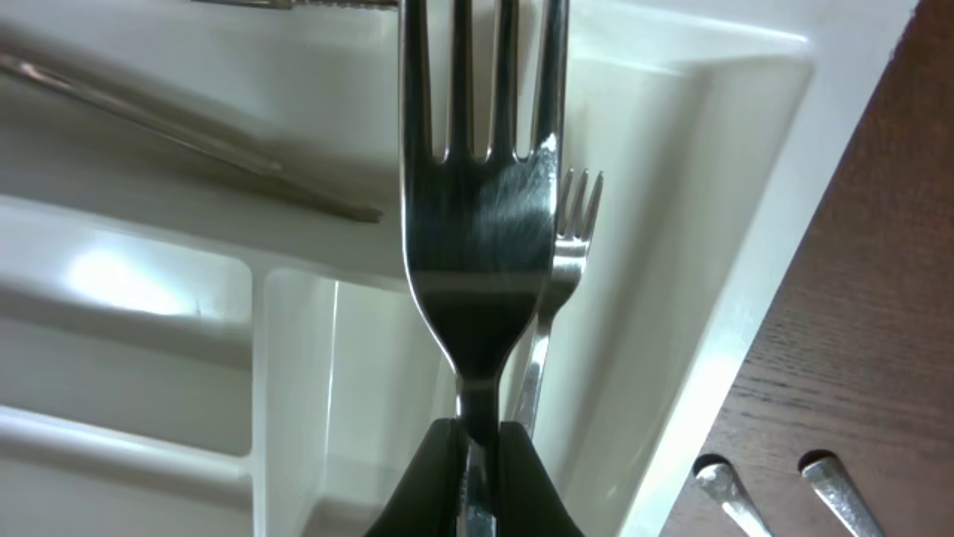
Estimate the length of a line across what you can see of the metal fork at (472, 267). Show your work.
Physical size ≈ 2.7 cm
Edges: (406, 267), (550, 267)
Apparent size = 550 − 406 = 144 px
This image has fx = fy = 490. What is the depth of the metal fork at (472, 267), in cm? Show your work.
Distance from the camera = focal length × physical size ÷ apparent size = 490 × 2.7 ÷ 144 = 9.2 cm
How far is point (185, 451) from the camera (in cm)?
21.7
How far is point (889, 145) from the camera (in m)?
0.182
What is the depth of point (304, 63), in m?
0.192
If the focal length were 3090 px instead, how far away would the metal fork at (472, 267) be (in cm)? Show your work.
Distance from the camera = focal length × physical size ÷ apparent size = 3090 × 2.7 ÷ 144 = 57.9 cm
